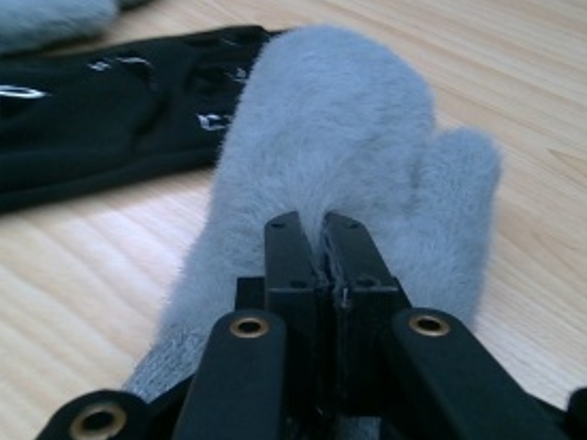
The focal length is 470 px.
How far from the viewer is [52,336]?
6.09 inches

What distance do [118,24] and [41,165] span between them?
0.127 m

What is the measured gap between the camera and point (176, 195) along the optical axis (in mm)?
194

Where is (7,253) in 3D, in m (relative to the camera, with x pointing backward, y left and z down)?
(-0.171, 0.109, 0.013)

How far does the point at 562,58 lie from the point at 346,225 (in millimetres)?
246

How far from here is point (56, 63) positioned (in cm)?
21.6

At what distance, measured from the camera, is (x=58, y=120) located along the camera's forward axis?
0.617 ft

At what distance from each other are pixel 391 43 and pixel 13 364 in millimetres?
246

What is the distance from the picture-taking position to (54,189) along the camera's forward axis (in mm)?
177

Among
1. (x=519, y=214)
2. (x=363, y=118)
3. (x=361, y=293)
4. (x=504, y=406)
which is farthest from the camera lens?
(x=519, y=214)

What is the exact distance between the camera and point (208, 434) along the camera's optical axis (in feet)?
0.162

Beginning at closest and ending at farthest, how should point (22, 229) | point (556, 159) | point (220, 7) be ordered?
point (22, 229), point (556, 159), point (220, 7)

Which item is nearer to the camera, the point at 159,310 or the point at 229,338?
the point at 229,338

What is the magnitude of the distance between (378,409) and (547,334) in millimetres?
126

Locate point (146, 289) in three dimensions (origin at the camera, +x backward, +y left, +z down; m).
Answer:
(-0.168, 0.054, 0.025)

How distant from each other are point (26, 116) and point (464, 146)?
173 millimetres

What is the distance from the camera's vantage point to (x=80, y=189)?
0.592ft

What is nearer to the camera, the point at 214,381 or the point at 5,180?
the point at 214,381

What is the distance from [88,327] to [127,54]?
13.7 cm

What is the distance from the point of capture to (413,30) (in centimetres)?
28.3

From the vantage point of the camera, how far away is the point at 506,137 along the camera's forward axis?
232 millimetres

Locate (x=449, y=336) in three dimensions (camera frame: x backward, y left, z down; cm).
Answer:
(-6.7, -2.2, 1.7)

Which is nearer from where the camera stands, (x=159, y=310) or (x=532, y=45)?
(x=159, y=310)
